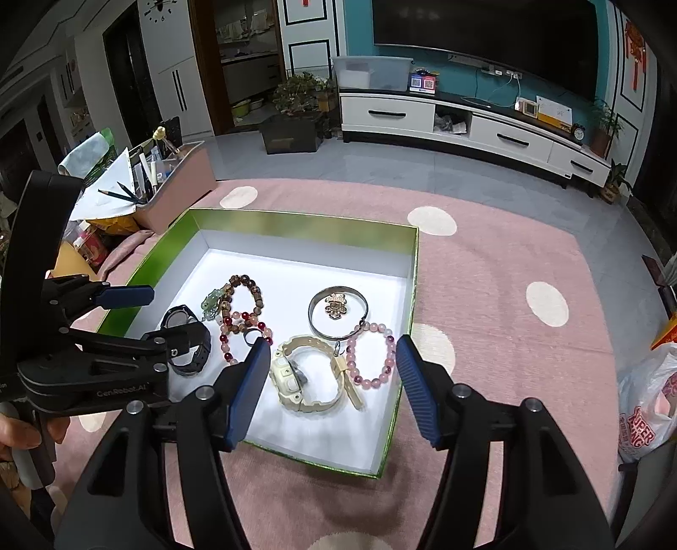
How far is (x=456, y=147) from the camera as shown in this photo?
1.451 meters

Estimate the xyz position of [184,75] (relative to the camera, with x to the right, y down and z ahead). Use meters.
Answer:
(-1.500, -1.979, 1.683)

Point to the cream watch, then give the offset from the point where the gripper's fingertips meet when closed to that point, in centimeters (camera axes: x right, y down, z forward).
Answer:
[308,372], offset (-2.5, 5.2, 9.3)

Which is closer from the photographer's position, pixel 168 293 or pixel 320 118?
pixel 168 293

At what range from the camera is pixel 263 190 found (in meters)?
0.439

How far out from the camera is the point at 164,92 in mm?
1847

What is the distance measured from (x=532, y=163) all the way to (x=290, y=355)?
1.901 meters

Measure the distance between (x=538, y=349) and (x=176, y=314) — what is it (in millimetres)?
394

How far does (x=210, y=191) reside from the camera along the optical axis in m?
0.473

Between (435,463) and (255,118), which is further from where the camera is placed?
(255,118)

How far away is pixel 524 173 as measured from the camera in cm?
137.1

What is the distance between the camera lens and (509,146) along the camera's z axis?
1.251m

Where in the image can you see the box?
[405,296]

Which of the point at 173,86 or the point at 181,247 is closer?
the point at 181,247

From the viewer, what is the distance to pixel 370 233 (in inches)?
9.88

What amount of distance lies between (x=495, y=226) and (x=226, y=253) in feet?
1.290

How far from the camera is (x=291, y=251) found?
301mm

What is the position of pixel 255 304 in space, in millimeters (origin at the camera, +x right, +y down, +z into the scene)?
(-88, 33, 277)

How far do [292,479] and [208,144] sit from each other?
2680mm

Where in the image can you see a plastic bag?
[647, 406]
